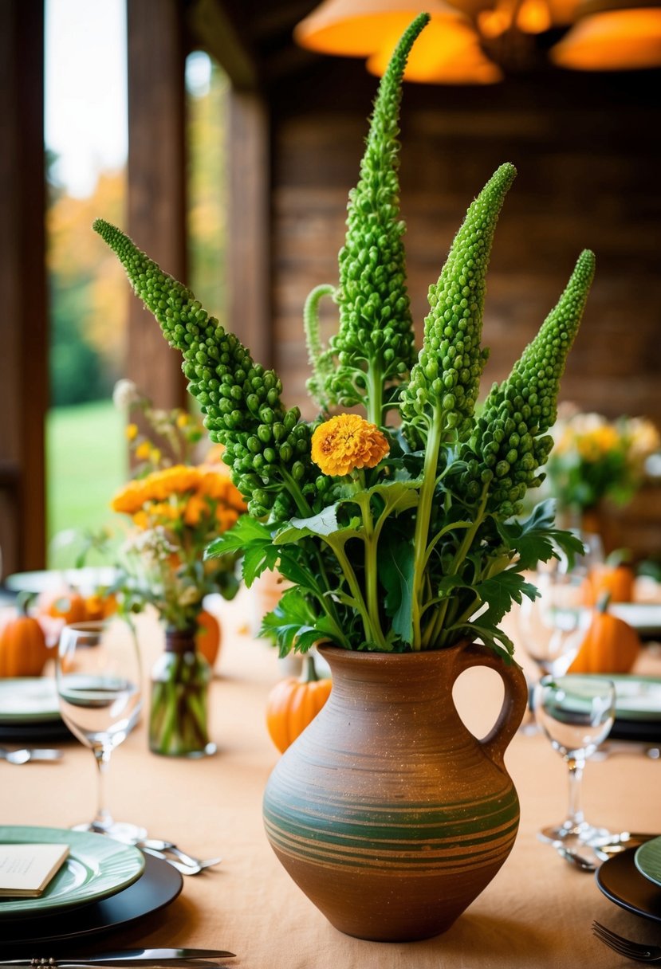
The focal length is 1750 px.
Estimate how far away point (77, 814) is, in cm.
159.4
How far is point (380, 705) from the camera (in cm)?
131.9
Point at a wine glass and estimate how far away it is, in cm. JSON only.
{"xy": [100, 700], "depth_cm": 157.6}
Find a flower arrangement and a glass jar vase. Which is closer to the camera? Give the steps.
Flower arrangement: at (375, 475), depth ≈ 133.1 cm
Glass jar vase: at (180, 699), depth ≈ 180.5 cm
Depths: 133.1 < 180.5
Closer: flower arrangement
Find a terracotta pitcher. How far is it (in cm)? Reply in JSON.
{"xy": [397, 794], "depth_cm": 128.5}
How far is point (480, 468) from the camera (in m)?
1.31
